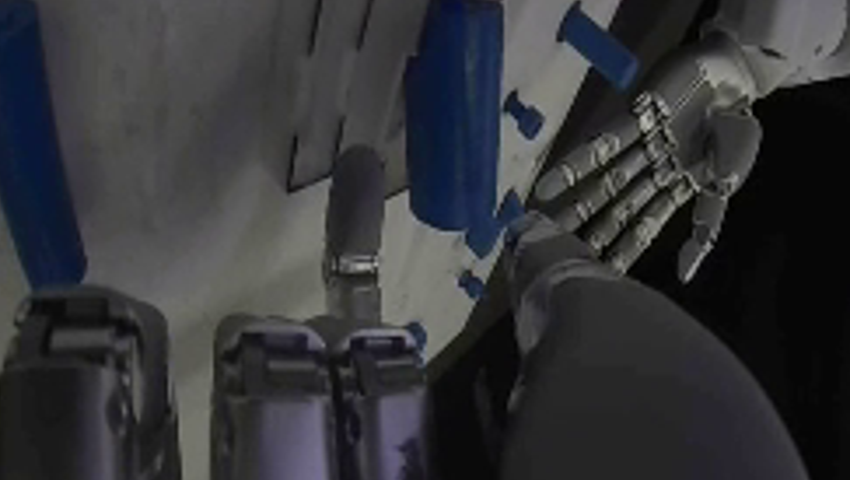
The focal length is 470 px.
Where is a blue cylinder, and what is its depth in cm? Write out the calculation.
Location: (452, 92)
Opposite edges: (407, 110), (498, 110)
Apparent size = 498 - 407 = 91 px
Actual size ≈ 2.8 cm
Depth = focal length · actual size / apparent size = 470 · 2.8 / 91 = 14.5 cm
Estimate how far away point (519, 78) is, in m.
0.232
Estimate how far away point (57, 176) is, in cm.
6.8
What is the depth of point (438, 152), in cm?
14.2
